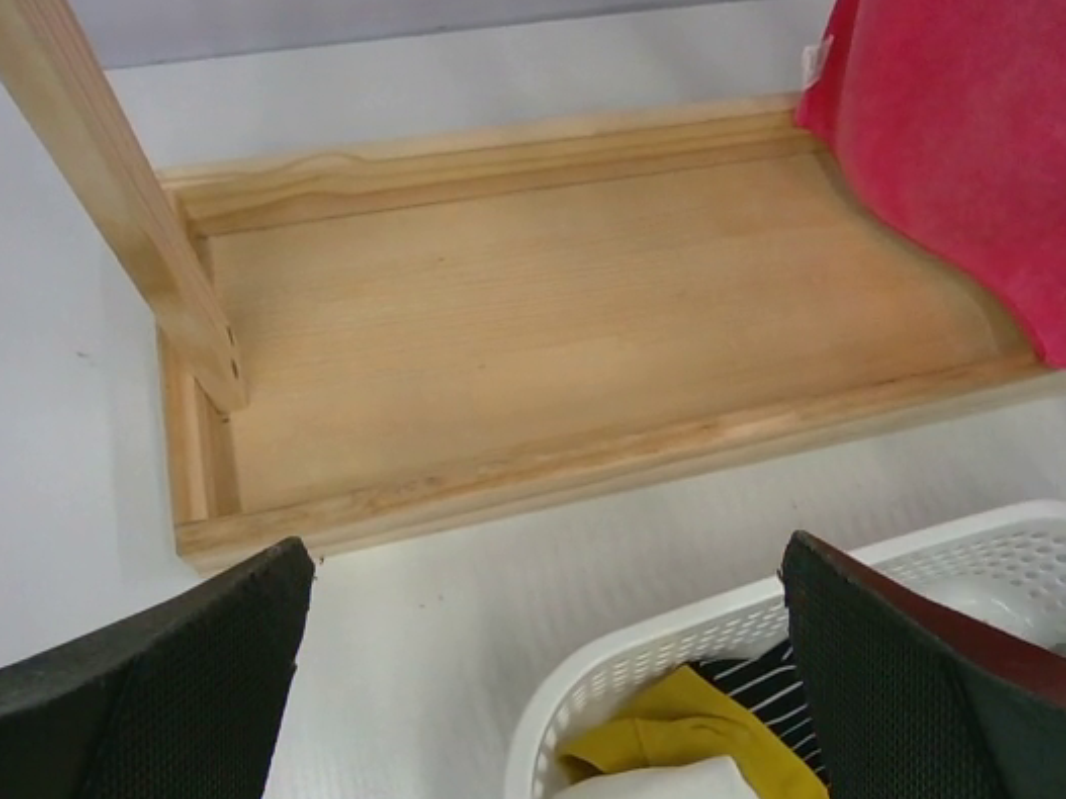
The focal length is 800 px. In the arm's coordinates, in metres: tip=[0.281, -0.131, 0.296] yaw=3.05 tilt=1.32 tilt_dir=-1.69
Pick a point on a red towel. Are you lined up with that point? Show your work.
Red towel: at (998, 104)
Going straight down, the gripper lands at: (488, 726)
Gap right in the picture ≈ 0.262 m
Gap up in the picture ≈ 0.307 m
Picture right, in the arm's axes = (cos(yaw), sin(yaw)) = (cos(3.05), sin(3.05)) = (-0.996, 0.091)
Picture up, in the arm's axes = (-sin(yaw), cos(yaw)) = (-0.091, -0.996)
Move = gap right × picture right + gap up × picture up = 0.262 × (-0.996, 0.091) + 0.307 × (-0.091, -0.996) = (-0.289, -0.282) m
Goal = tip + move = (0.281, -0.131) + (-0.289, -0.282) = (-0.008, -0.413) m
Length of the move = √((-0.289)² + (-0.282)²) = 0.404 m
Lined up (within 0.02 m)? 0.404 ≥ 0.02, so no
